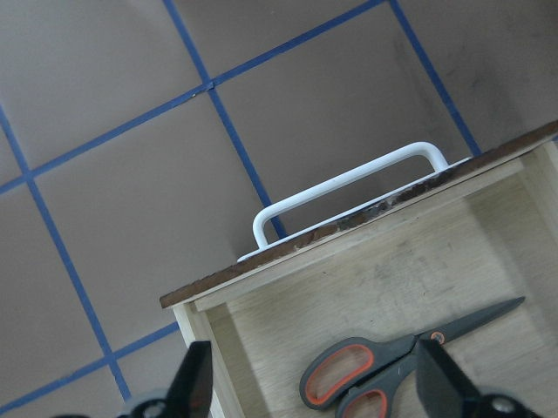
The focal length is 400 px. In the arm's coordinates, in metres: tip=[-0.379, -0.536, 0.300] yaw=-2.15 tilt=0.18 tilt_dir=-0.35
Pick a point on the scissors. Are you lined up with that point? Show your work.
Scissors: at (359, 369)
Going straight down, the gripper lands at: (305, 291)
Error right in the image ≈ 0.044 m
Error up in the image ≈ -0.061 m
Image right, in the arm's axes = (cos(yaw), sin(yaw)) = (cos(-2.15), sin(-2.15)) = (-0.547, -0.837)
Image up, in the arm's axes = (-sin(yaw), cos(yaw)) = (0.837, -0.547)
Move = error right × image right + error up × image up = 0.044 × (-0.547, -0.837) + (-0.061) × (0.837, -0.547) = (-0.075, -0.003) m
Target = tip + move = (-0.379, -0.536) + (-0.075, -0.003) = (-0.454, -0.539) m
Length of the move = √((-0.075)² + (-0.003)²) = 0.075 m
Lined up (within 0.02 m)? 0.075 ≥ 0.02, so no
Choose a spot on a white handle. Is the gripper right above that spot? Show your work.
White handle: at (427, 150)
Going straight down, the gripper lands at: (305, 291)
Error right in the image ≈ 0.100 m
Error up in the image ≈ 0.118 m
Image right, in the arm's axes = (cos(yaw), sin(yaw)) = (cos(-2.15), sin(-2.15)) = (-0.547, -0.837)
Image up, in the arm's axes = (-sin(yaw), cos(yaw)) = (0.837, -0.547)
Move = error right × image right + error up × image up = 0.100 × (-0.547, -0.837) + 0.118 × (0.837, -0.547) = (0.044, -0.148) m
Target = tip + move = (-0.379, -0.536) + (0.044, -0.148) = (-0.335, -0.684) m
Length of the move = √(0.044² + (-0.148)²) = 0.154 m
Lined up (within 0.02 m)? 0.154 ≥ 0.02, so no
